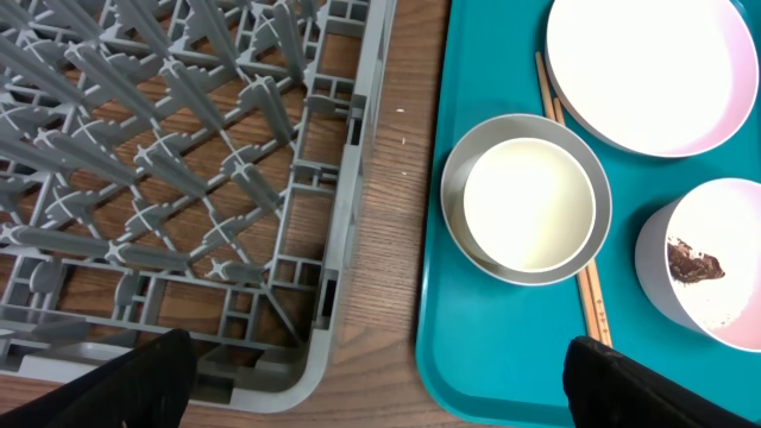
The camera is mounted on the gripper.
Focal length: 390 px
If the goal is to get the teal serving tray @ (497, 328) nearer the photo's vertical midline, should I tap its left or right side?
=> right
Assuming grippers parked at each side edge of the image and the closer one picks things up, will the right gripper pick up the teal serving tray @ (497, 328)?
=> yes
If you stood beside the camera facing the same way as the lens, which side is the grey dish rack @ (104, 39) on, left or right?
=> left
